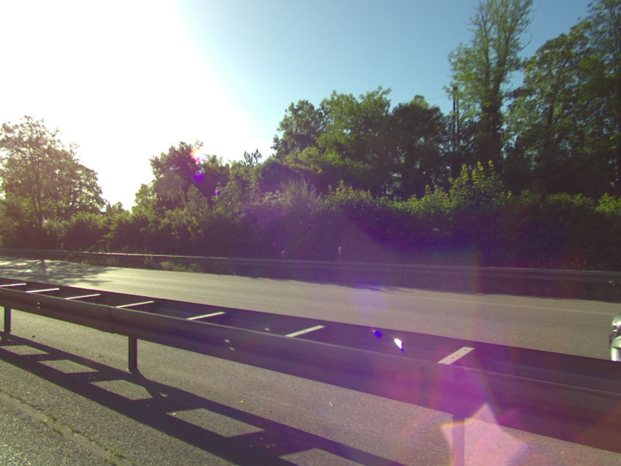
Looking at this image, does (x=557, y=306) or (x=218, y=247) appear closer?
(x=557, y=306)

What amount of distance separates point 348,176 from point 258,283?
65.7 ft

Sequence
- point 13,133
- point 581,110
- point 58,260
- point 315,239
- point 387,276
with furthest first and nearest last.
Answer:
1. point 13,133
2. point 58,260
3. point 581,110
4. point 315,239
5. point 387,276

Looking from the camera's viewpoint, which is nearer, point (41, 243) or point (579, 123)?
point (579, 123)

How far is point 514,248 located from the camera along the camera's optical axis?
679 inches

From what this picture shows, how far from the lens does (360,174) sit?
120 ft

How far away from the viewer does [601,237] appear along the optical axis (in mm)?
16093

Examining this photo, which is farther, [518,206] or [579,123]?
[579,123]

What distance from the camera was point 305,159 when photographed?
134 ft

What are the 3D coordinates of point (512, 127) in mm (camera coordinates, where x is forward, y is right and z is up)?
(41868, 16843, 8637)

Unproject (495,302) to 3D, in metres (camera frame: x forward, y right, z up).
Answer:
(12.93, 4.76, -1.75)

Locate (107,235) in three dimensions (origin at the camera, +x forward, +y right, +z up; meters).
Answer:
(31.86, -14.27, -0.20)

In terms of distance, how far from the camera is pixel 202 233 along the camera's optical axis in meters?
26.3

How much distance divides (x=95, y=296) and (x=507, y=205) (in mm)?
14728

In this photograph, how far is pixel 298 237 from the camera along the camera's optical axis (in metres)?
22.9

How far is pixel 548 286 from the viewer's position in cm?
1492

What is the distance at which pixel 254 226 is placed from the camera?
2446cm

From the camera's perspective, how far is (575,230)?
16.5m

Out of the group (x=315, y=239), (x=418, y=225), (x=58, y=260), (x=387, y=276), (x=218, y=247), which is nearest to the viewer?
(x=387, y=276)

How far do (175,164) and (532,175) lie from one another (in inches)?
1247

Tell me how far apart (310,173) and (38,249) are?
86.5ft

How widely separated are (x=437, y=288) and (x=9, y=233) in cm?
4743

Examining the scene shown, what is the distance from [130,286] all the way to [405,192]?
25753 millimetres
